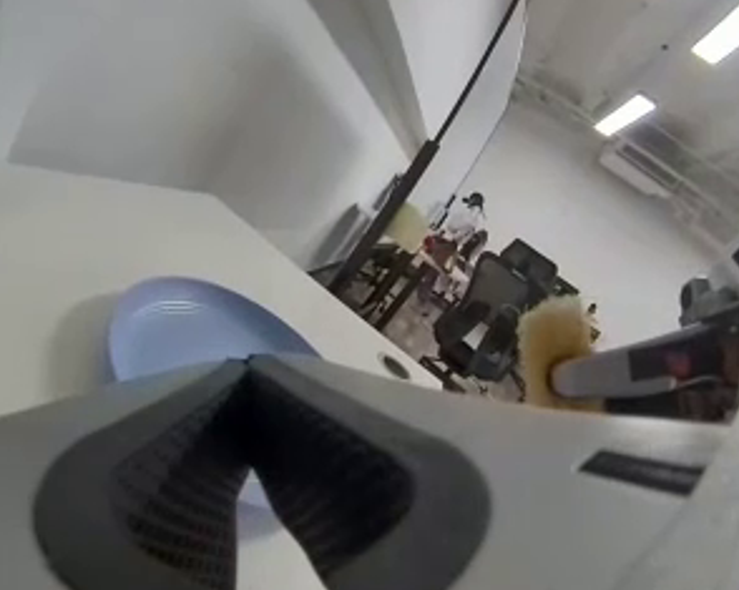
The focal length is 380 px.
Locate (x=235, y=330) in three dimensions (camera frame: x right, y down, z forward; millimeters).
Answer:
(-152, 46, 437)

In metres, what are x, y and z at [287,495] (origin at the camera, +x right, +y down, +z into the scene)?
(-0.019, 0.057, 0.106)

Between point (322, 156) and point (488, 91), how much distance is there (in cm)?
83.4

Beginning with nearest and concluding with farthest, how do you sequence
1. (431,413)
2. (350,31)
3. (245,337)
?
1. (431,413)
2. (245,337)
3. (350,31)

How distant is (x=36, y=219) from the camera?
0.322m

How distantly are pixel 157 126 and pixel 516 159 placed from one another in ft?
15.151

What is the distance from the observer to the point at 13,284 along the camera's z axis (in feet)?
0.807

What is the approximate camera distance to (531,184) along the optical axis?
4601 millimetres

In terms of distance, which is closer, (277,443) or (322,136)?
(277,443)

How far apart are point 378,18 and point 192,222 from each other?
1118 millimetres

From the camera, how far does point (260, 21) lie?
2.592ft

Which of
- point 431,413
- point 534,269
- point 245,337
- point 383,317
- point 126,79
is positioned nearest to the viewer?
point 431,413

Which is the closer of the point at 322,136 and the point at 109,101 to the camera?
the point at 109,101

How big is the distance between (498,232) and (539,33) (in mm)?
2244

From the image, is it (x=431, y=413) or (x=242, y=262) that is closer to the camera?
(x=431, y=413)

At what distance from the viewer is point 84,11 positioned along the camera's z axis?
38.7 centimetres

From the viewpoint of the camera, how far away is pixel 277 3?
79.9 centimetres

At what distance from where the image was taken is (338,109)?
5.113 feet

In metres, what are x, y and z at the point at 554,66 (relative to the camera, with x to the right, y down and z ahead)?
(2.329, -2.413, 3.998)

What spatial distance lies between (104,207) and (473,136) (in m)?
1.419

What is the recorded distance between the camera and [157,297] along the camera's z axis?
0.360m

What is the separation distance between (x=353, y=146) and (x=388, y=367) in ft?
5.321

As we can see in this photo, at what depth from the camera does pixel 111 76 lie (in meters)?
0.531
